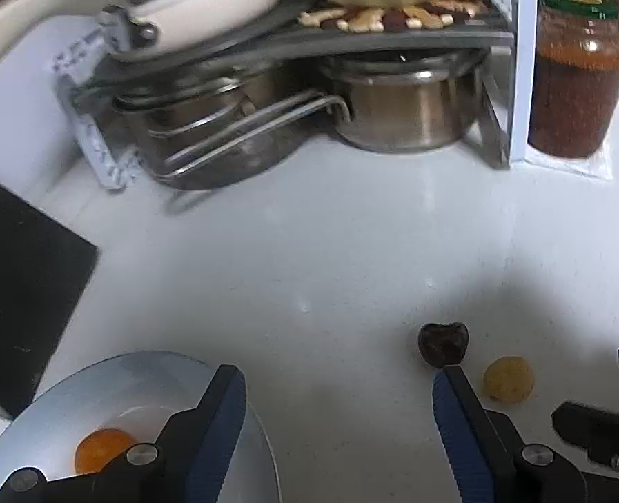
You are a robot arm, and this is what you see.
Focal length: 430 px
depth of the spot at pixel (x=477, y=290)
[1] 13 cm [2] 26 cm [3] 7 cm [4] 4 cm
2

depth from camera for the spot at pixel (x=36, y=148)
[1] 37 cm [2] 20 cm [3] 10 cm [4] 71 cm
1

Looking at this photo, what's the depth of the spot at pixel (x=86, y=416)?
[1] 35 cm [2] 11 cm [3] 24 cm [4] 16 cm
3

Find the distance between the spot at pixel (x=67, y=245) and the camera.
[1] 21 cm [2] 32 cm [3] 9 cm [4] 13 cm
2

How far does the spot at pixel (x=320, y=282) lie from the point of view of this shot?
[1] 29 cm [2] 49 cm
1

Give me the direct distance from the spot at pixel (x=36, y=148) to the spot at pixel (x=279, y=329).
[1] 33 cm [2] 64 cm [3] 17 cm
1

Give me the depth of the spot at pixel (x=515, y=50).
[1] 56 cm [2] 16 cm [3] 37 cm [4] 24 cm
4

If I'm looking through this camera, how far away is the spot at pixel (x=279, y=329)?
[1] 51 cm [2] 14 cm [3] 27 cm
3

